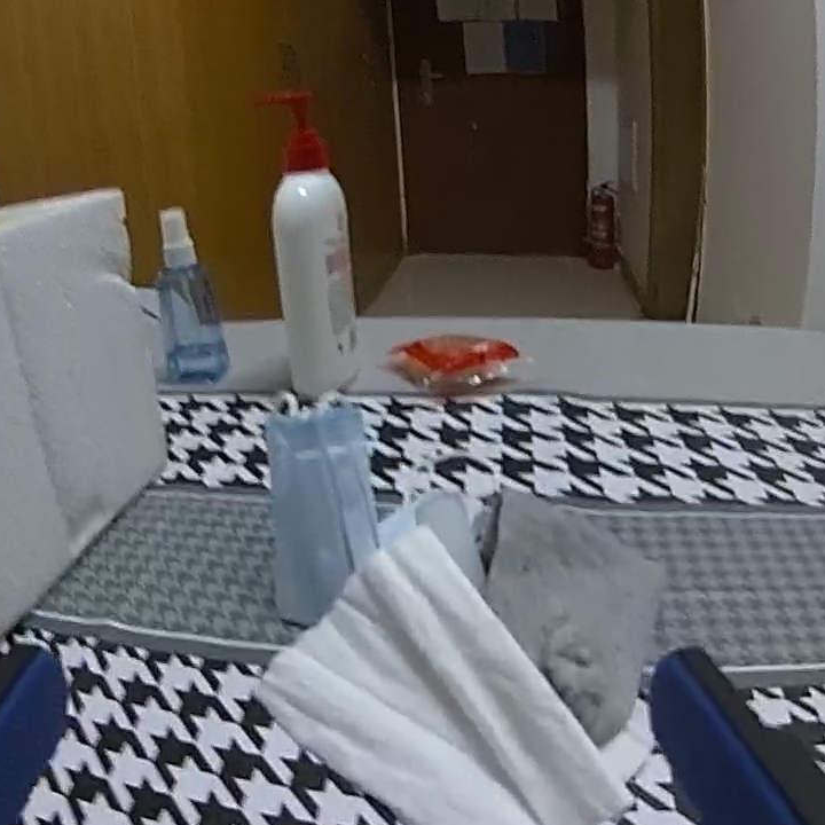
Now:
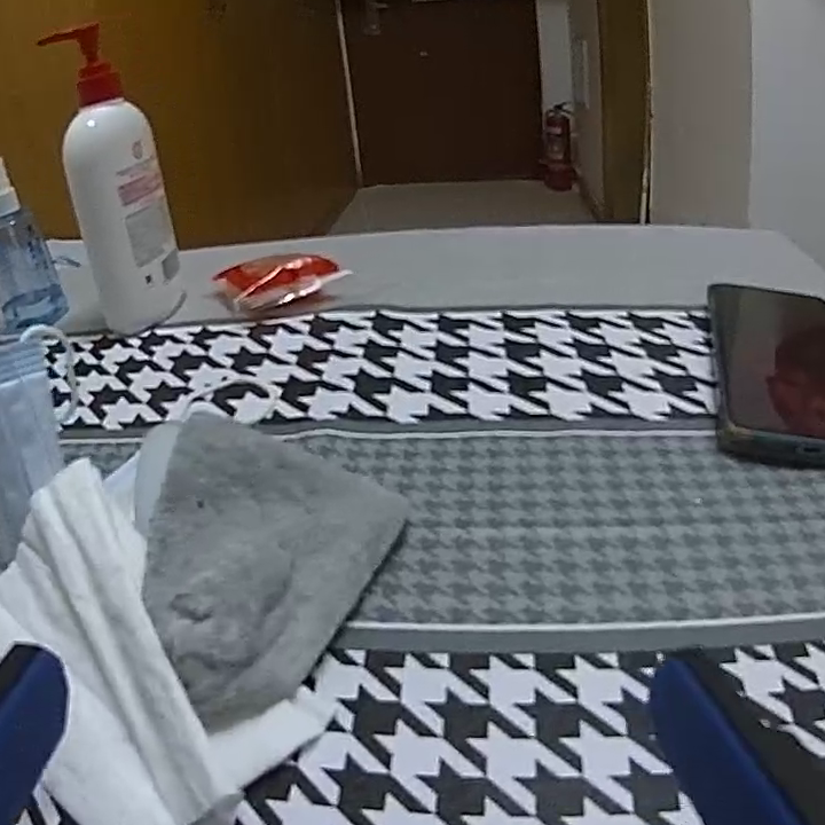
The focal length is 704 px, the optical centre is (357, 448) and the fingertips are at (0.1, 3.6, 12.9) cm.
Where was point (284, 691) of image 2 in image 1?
[622, 724]
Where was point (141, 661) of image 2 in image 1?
[528, 703]
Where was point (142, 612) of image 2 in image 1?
[526, 660]
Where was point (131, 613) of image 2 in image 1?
[513, 662]
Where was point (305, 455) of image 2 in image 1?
[594, 530]
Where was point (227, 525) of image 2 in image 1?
[548, 587]
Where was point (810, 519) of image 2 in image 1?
out of view
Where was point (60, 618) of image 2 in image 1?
[394, 669]
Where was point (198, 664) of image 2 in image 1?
[588, 702]
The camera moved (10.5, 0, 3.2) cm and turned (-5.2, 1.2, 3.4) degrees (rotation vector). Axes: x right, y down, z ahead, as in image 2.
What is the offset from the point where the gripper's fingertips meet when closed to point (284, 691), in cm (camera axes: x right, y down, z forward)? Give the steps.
In image 1: (622, 724)
Lens distortion: too large to triangulate
Estimated depth ≈ 17.9 cm
Right of the camera ≈ -1.9 cm
Down from the camera ≈ 6.5 cm
Offset = (right, down, depth) - fingertips = (-1.9, 6.5, 17.9) - (0.1, 3.6, 12.9) = (-2.0, 2.9, 5.0) cm
Between the fingers? no
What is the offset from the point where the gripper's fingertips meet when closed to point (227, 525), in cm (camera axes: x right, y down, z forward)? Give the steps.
In image 1: (548, 587)
Lens distortion: small
Without the rotation = (548, 587) rotated by (5.2, -1.2, -3.4) degrees = (536, 510)
Disparity in x = 536 - 227 = 309 px
Pixels from centre = 536 - 357 = 179 px
Depth = (focal length · move right - pixels from centre · move ahead) / disparity = (704 · 10.5 - 179 · 3.2) / 309 = (7392 - 572.8) / 309 = 6819.2 / 309 = 22.1 cm
Right of the camera = (x - centre x) · depth / focal length = (227 - 357) · 22.1 / 704 = -4.1 cm
Down from the camera = (y - centre y) · depth / focal length = (525 - 448) · 22.1 / 704 = 2.4 cm
Offset = (right, down, depth) - fingertips = (-4.1, 2.4, 22.1) - (0.1, 3.6, 12.9) = (-4.2, -1.2, 9.2) cm
Between the fingers? no
